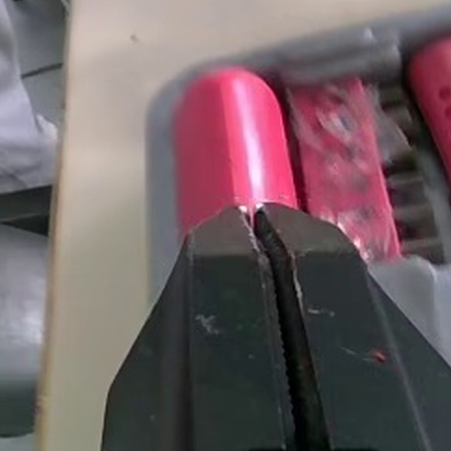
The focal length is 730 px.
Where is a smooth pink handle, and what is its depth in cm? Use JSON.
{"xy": [227, 141], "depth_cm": 14.3}
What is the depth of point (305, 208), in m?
0.150
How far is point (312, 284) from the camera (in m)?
0.070
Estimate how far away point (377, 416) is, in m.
0.057
